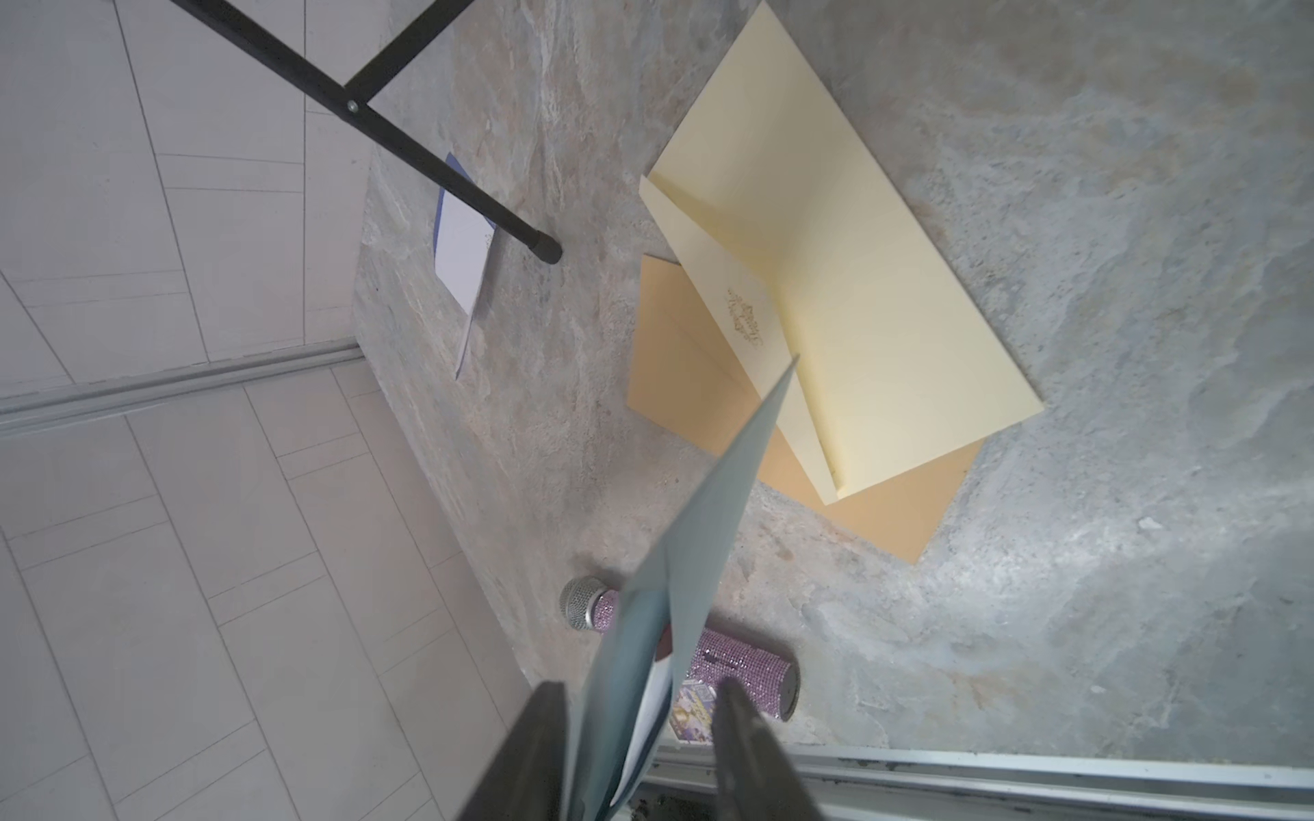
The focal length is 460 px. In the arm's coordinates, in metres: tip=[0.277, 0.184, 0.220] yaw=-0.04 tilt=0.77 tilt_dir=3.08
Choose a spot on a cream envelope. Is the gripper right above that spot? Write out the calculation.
Cream envelope: pixel (818, 271)
Spot straight below the gripper: (926, 406)
Offset right in the picture ≈ -0.064 m
Offset up in the picture ≈ 0.053 m
Picture right, in the arm's axes = (cos(yaw), sin(yaw)) = (cos(-0.04), sin(-0.04)) = (0.999, -0.040)
Picture up, in the arm's axes = (-sin(yaw), cos(yaw)) = (0.040, 0.999)
Move = offset right * picture right + offset up * picture up = -0.064 * (0.999, -0.040) + 0.053 * (0.040, 0.999) = (-0.062, 0.056) m
Target = tip + move = (0.277, 0.184) + (-0.062, 0.056) = (0.215, 0.240) m
Distance to move = sqrt((-0.062)^2 + 0.056^2) = 0.084 m
Lined up (within 0.02 m)? 0.084 >= 0.02, so no
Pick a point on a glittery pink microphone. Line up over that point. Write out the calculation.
Glittery pink microphone: pixel (723, 657)
Spot straight below the gripper: (926, 406)
Offset right in the picture ≈ -0.079 m
Offset up in the picture ≈ -0.204 m
Picture right, in the arm's axes = (cos(yaw), sin(yaw)) = (cos(-0.04), sin(-0.04)) = (0.999, -0.040)
Picture up, in the arm's axes = (-sin(yaw), cos(yaw)) = (0.040, 0.999)
Move = offset right * picture right + offset up * picture up = -0.079 * (0.999, -0.040) + (-0.204) * (0.040, 0.999) = (-0.087, -0.201) m
Target = tip + move = (0.277, 0.184) + (-0.087, -0.201) = (0.190, -0.017) m
Distance to move = sqrt((-0.087)^2 + (-0.201)^2) = 0.219 m
Already lined up (within 0.02 m)? 0.219 >= 0.02, so no
